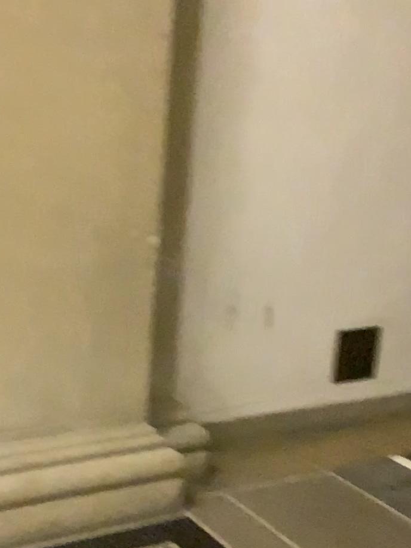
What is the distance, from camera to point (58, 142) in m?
2.40

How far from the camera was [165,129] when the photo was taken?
2552mm

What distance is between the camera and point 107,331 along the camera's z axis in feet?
8.53

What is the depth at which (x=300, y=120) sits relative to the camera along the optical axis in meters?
3.14

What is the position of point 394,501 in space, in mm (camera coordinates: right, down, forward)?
(610, 736, 3075)

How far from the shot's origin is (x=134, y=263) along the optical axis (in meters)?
2.59

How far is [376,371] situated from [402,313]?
24 cm

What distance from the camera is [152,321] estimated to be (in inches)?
106

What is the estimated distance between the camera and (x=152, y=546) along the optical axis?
2.62 metres

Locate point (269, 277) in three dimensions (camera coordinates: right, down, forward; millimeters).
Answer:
(212, 12, 3217)

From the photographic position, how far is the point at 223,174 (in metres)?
3.03

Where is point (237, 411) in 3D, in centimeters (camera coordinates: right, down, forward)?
(11, 48, 327)

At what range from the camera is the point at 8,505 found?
8.16 ft
